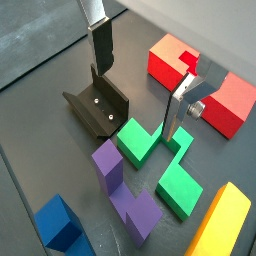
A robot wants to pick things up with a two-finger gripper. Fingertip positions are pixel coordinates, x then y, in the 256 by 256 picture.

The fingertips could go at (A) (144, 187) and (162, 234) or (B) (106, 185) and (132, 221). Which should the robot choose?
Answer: A

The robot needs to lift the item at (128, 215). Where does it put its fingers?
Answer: [[126, 240], [155, 201]]

